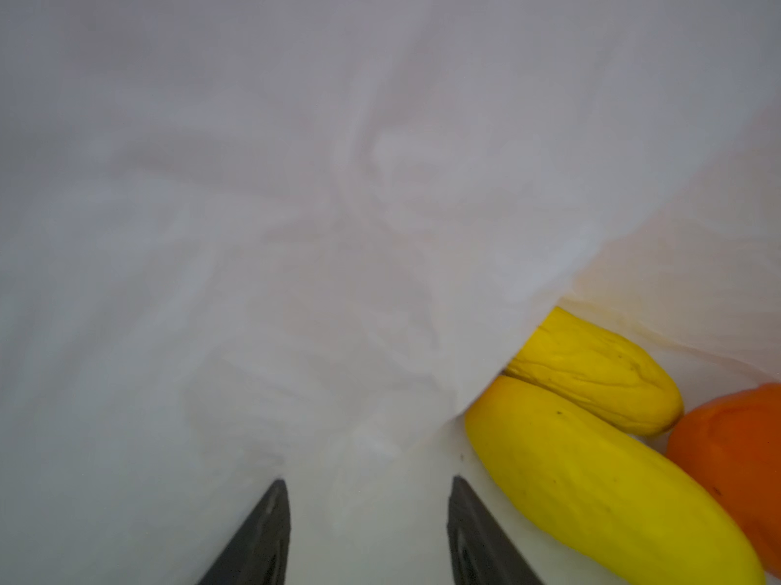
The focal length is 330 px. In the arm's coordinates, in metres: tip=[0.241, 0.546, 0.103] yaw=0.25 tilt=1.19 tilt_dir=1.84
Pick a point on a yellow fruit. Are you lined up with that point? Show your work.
Yellow fruit: pixel (580, 360)
Where the gripper would land if lowered vertically: (373, 548)
Error right in the image: about 0.116 m
Error up in the image: about 0.074 m
Image right, in the arm's axes = (cos(yaw), sin(yaw)) = (cos(0.25), sin(0.25)) = (0.969, 0.247)
Image up, in the arm's axes = (-sin(yaw), cos(yaw)) = (-0.247, 0.969)
Move = error right * image right + error up * image up = 0.116 * (0.969, 0.247) + 0.074 * (-0.247, 0.969) = (0.094, 0.100) m
Target = tip + move = (0.241, 0.546) + (0.094, 0.100) = (0.335, 0.646) m
Length of the move = sqrt(0.094^2 + 0.100^2) = 0.137 m
Lined up (within 0.02 m)? 0.137 >= 0.02, so no
